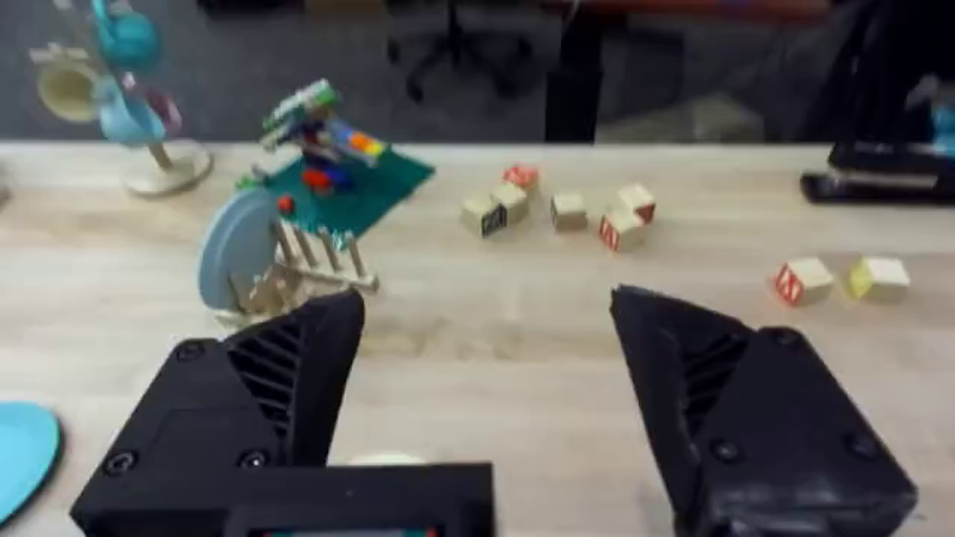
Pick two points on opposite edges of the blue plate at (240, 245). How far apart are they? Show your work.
True span ≈ 10.6 cm
Edges: (220, 307), (259, 189)
Apparent span = √((259 − 220)² + (307 − 189)²) = 124 px
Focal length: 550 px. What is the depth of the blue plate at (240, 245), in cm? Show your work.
Distance = focal length × true span ÷ apparent span = 550 × 10.6 ÷ 124 = 47.0 cm
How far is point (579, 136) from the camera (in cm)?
158.9
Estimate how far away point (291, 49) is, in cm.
274.8
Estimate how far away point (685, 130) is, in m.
2.014
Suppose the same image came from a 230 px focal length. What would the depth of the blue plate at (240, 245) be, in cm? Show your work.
Distance = focal length × true span ÷ apparent span = 230 × 10.6 ÷ 124 = 19.7 cm
